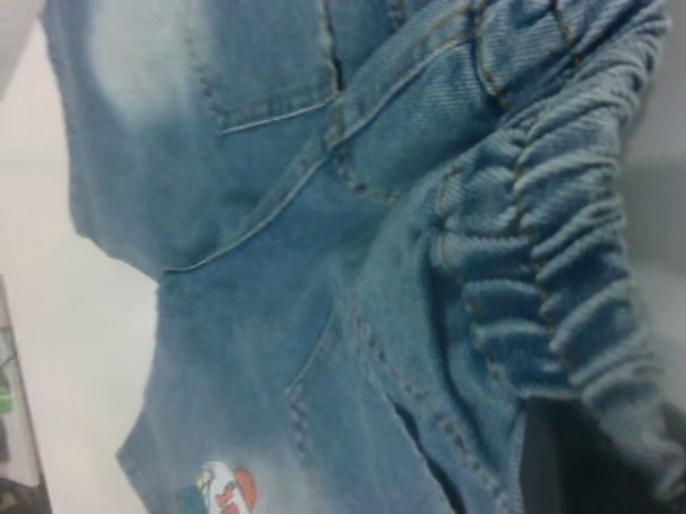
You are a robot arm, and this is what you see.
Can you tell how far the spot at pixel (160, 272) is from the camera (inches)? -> 17.1 in.
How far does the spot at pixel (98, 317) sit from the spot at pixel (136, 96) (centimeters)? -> 25.0 cm.
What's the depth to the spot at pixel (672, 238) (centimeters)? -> 17.6 cm.
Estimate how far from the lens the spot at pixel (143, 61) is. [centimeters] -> 38.8 cm.
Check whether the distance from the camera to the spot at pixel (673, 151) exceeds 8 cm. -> Yes.
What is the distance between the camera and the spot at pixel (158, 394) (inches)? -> 18.5 in.
